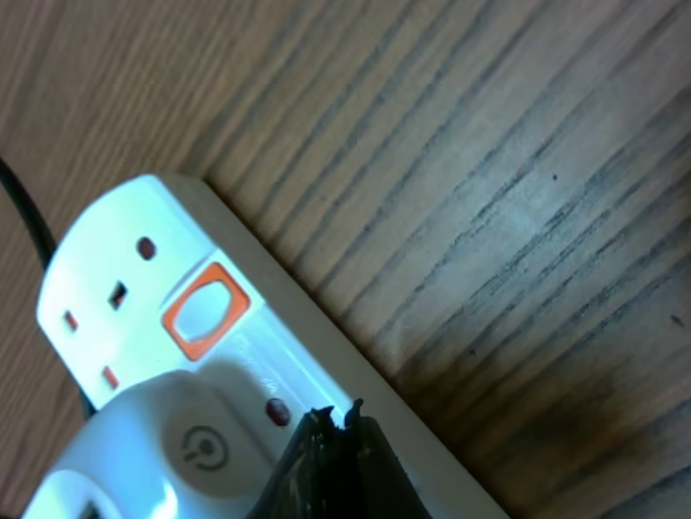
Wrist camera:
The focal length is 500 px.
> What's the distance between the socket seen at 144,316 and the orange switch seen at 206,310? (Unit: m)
0.019 m
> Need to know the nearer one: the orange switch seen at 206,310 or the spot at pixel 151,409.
The spot at pixel 151,409
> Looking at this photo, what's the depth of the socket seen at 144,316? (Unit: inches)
5.1 in
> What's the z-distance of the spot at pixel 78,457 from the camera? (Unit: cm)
9.6 cm
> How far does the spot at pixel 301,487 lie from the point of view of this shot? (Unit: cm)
6.5 cm
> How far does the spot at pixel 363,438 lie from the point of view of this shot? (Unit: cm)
8.0 cm
